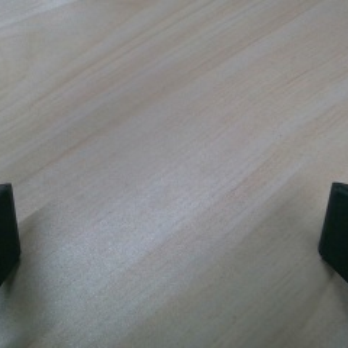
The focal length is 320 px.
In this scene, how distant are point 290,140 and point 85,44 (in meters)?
0.095

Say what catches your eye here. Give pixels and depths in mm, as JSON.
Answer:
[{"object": "pale wooden table", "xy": [121, 94], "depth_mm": 126}]

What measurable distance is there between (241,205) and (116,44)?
0.289 feet

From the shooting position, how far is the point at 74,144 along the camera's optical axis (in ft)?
0.375

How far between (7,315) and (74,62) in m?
0.100

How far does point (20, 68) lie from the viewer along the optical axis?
0.127 meters

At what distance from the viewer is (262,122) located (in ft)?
0.417

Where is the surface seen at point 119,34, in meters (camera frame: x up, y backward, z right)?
(0.064, -0.141, -0.025)

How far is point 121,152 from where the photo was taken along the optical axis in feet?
0.376

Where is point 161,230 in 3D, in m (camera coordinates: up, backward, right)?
(-0.018, -0.104, -0.004)

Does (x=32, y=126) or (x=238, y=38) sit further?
(x=238, y=38)

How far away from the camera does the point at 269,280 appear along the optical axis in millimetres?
101

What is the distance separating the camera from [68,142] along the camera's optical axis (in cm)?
11.4

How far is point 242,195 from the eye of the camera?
112mm

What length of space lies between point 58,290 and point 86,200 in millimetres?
30

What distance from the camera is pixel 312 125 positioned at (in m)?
0.129

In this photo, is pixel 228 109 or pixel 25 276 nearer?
pixel 25 276

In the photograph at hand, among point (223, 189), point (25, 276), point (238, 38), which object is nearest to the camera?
point (25, 276)
